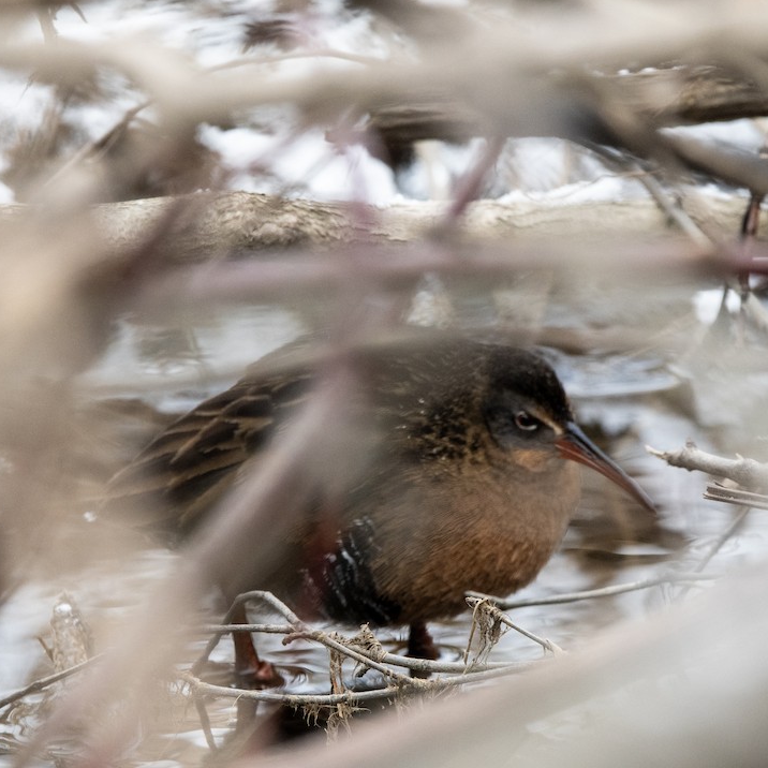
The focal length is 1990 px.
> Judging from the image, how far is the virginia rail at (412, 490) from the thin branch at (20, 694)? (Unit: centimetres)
Approx. 17.1 centimetres.
